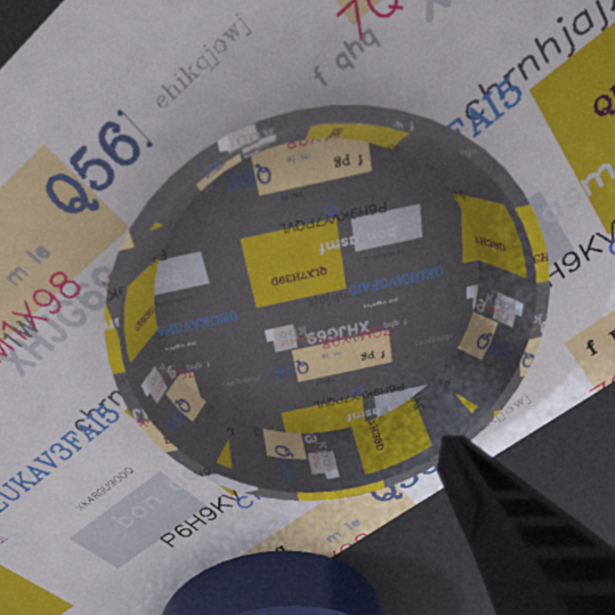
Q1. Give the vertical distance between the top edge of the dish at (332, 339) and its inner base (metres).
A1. 0.021 m

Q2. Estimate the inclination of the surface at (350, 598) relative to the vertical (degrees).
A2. 0°

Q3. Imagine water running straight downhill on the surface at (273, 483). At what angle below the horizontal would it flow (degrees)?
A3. 75°

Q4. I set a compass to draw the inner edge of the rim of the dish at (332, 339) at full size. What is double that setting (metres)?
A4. 0.116 m

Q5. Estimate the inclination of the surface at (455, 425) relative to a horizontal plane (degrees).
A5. 74°

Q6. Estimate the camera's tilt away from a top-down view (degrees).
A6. 29°

